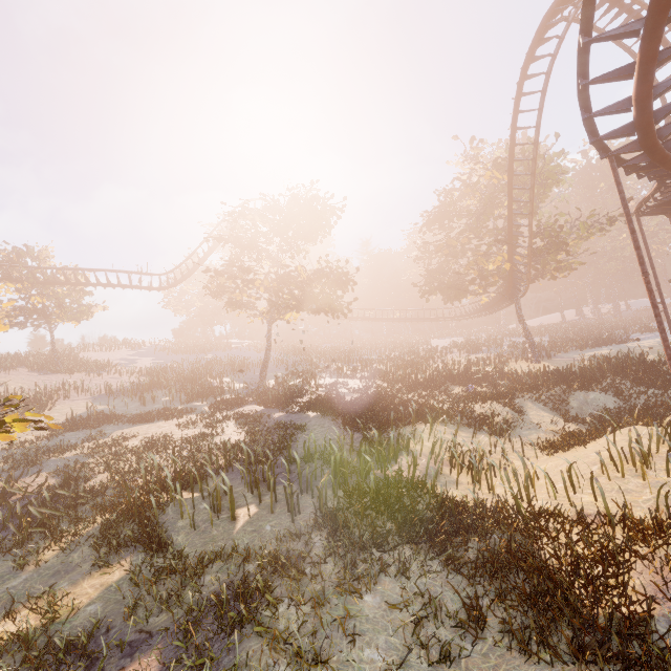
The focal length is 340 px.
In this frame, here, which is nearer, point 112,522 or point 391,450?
point 112,522

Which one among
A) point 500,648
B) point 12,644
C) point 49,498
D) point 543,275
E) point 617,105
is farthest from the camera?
point 543,275

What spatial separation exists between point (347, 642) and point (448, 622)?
1779mm

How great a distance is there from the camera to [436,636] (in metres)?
5.09

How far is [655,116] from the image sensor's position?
862 centimetres

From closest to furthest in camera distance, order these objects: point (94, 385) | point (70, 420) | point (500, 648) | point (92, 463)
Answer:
point (500, 648) < point (92, 463) < point (70, 420) < point (94, 385)

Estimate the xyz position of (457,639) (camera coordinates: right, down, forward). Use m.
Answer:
(1.87, 4.64, 5.13)

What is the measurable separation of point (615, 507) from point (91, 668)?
32.8ft

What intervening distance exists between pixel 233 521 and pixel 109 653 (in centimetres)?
346

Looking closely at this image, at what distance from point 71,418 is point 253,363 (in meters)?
17.9

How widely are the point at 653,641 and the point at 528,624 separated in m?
1.51

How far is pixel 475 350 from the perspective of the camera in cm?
3947

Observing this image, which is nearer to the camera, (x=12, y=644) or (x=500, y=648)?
(x=500, y=648)

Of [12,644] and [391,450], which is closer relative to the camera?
[12,644]

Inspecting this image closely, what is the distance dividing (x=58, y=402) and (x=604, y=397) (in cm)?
3456

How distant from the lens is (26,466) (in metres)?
14.0

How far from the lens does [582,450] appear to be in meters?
12.2

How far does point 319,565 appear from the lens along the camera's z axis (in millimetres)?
6328

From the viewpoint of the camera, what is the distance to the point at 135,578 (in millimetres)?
6414

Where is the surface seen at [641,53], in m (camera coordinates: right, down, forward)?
(6.51, -5.99, 7.14)

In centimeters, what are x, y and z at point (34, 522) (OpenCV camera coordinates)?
(-836, 519, 930)

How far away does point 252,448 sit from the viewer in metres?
14.2

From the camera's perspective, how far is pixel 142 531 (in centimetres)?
804
